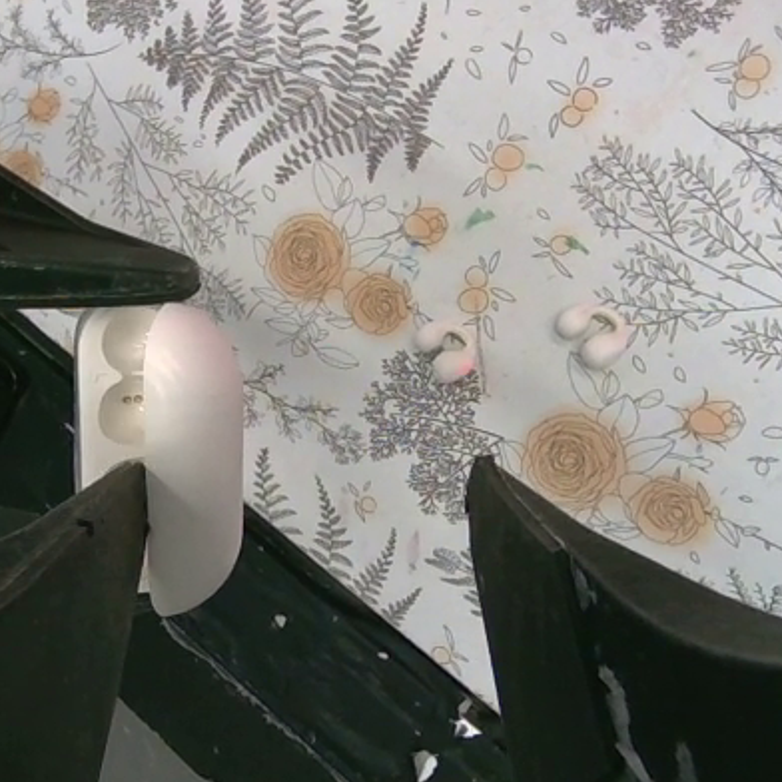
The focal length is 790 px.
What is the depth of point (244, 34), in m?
0.369
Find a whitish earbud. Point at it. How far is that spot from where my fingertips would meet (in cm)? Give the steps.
Where the fingertips would meet: at (308, 484), depth ≈ 14.9 cm
Whitish earbud: at (455, 360), depth ≈ 32.6 cm
Forward = object depth - fingertip depth = 32.6 - 14.9 = 17.7 cm
Right of the fingertips ≈ 5.9 cm
Down from the fingertips ≈ -2.9 cm
Straight-line distance = √(forward² + right² + down²) = √(17.7² + 5.9² + (-2.9)²) = 18.9 cm
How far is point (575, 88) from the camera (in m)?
0.315
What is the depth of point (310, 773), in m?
0.371
